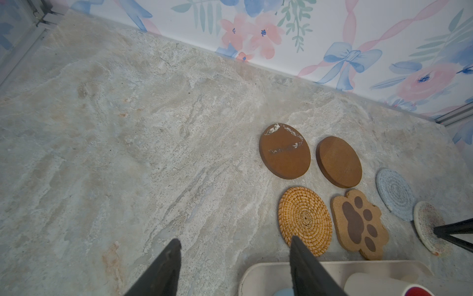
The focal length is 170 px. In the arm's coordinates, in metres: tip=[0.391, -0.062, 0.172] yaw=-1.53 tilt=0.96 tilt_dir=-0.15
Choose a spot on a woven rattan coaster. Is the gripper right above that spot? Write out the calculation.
Woven rattan coaster: pixel (304, 220)
Where the gripper would land: (200, 245)
Error right in the picture ≈ 0.175 m
Error up in the picture ≈ 0.034 m
Picture right, in the arm's axes = (cos(yaw), sin(yaw)) = (cos(-1.53), sin(-1.53)) = (0.041, -0.999)
Picture up, in the arm's axes = (-sin(yaw), cos(yaw)) = (0.999, 0.041)
Move = error right · picture right + error up · picture up = 0.175 · (0.041, -0.999) + 0.034 · (0.999, 0.041) = (0.041, -0.173) m
New position = tip + move = (0.391, -0.062) + (0.041, -0.173) = (0.432, -0.235) m
Length of the move = √(0.041² + (-0.173)²) = 0.178 m
Lined up (within 0.02 m)? 0.178 ≥ 0.02, so no
